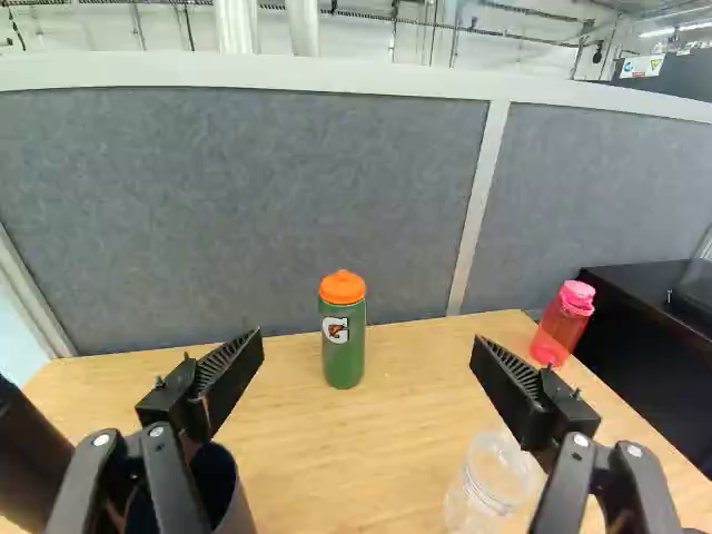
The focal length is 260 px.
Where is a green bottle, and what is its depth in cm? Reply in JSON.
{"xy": [342, 289], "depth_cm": 38.5}
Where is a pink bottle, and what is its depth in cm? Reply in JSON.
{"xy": [567, 314], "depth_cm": 46.6}
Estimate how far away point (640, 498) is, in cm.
8.0
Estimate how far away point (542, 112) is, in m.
0.50
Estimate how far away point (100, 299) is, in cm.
49.6
